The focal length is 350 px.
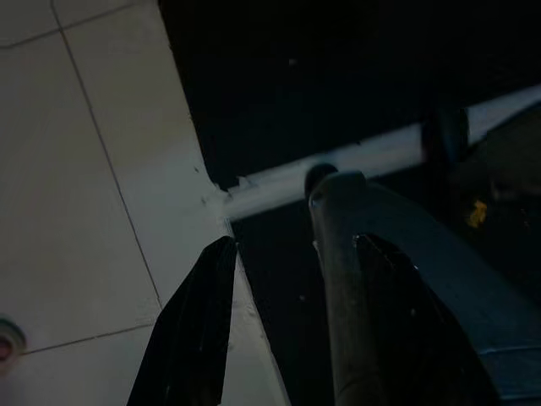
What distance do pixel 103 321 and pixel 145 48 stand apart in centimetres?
52.8

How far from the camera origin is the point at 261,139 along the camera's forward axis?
24.01 inches

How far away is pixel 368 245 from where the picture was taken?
10.6 cm

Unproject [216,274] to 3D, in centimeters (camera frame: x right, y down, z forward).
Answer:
(-1.4, 2.0, 8.9)

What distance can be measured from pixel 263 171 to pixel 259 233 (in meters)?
0.114

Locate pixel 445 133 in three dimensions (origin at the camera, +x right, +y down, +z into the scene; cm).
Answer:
(29.7, -10.8, 59.4)

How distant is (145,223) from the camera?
2.118 feet

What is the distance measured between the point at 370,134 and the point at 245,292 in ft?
1.206

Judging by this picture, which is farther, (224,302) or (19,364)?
(19,364)

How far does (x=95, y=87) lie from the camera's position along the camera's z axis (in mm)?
615

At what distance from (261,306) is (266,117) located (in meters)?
0.349

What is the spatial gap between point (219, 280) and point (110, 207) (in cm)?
62.8

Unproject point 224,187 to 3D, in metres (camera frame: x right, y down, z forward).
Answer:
(-0.086, -0.016, 0.623)

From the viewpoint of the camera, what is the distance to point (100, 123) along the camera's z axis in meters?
0.623

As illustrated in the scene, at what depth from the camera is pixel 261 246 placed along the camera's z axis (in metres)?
0.634

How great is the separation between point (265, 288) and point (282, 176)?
0.213 m

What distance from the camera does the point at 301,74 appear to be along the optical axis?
23.50 inches

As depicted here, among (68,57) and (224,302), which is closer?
(224,302)

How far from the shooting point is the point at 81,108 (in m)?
0.621

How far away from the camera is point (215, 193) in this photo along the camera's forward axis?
62.7cm
